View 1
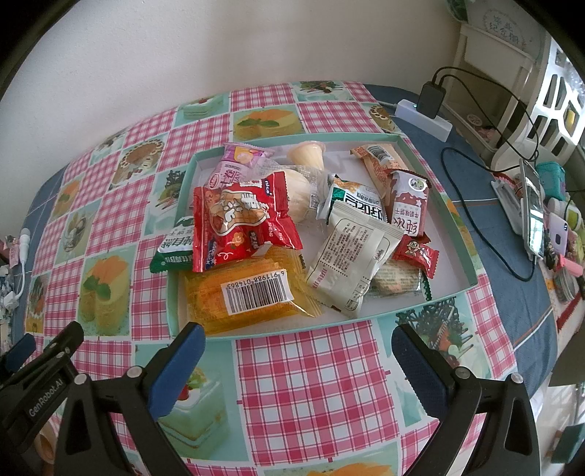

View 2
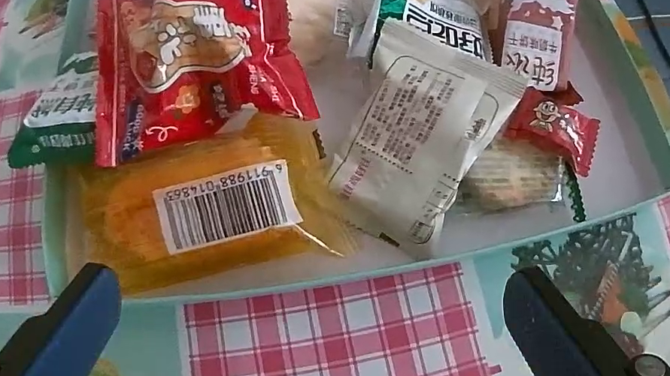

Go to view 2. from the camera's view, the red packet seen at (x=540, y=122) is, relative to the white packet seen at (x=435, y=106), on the right.
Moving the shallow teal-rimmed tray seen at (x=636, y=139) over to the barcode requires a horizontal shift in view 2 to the left.
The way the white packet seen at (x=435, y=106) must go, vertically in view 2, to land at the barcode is down.
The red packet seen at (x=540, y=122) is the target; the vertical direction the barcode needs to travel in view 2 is up.
